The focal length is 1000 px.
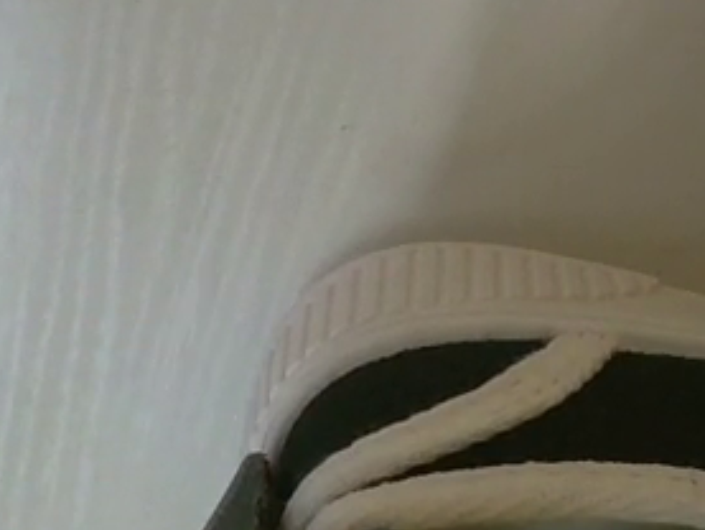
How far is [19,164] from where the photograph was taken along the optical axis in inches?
6.83

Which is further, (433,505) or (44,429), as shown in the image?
(44,429)

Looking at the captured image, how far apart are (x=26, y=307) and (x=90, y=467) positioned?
35 mm

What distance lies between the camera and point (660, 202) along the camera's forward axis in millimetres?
188

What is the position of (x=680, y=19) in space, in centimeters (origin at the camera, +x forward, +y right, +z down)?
(17.8, 5.7, -4.2)

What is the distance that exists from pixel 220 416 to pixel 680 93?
10.4cm

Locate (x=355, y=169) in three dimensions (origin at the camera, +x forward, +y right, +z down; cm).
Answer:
(18.0, 0.0, -1.7)

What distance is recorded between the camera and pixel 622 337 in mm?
132

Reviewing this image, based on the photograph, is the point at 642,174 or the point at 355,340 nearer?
the point at 355,340

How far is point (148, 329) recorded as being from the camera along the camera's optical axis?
18.5 cm

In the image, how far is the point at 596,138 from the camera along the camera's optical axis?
183 millimetres

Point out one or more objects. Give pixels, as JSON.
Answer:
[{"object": "white lace", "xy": [523, 396]}]

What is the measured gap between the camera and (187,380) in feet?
0.620

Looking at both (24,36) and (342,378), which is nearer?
(342,378)

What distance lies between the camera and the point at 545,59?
178 millimetres

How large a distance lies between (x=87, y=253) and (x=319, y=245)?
1.66 inches

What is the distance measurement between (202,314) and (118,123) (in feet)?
0.124

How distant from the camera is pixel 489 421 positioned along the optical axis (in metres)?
0.123
